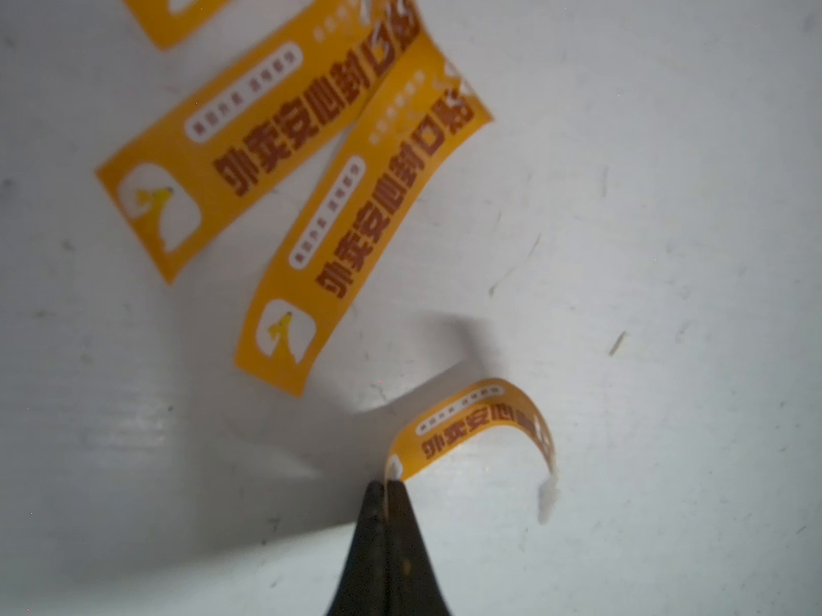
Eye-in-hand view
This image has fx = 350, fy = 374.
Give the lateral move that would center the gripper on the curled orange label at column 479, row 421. Maybe 3 cm to the right.
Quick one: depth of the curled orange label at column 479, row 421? The camera is 10 cm from the curled orange label at column 479, row 421.
